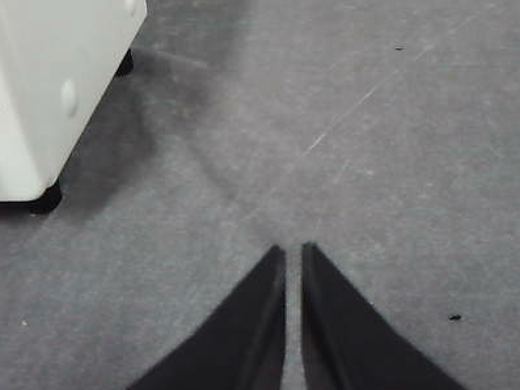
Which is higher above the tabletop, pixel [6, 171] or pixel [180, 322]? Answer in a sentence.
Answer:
Pixel [6, 171] is higher.
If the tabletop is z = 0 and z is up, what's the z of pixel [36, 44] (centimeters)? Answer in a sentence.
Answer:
Its height is 9.1 centimeters.
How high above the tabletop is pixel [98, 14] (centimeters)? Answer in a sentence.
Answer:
Its height is 7.2 centimeters.
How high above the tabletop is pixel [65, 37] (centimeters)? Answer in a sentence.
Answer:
Its height is 8.0 centimeters.
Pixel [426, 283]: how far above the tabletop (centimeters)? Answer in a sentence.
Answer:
Its height is 0.0 centimeters.
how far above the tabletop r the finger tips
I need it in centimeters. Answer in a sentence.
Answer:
The drop is 11.3 centimeters.
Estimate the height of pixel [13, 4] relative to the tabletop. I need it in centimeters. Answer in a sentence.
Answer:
It's 11.3 centimeters up.
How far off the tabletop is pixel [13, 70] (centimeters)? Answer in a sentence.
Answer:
It's 9.1 centimeters up.
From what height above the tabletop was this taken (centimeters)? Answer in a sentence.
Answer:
It's 20.8 centimeters up.
